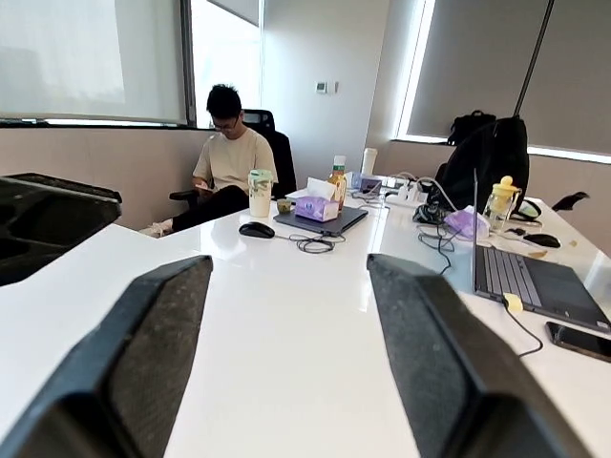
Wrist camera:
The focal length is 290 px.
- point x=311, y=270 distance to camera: 61.2 centimeters.
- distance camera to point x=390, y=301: 8.2 centimeters.
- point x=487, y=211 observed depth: 96.0 centimeters.
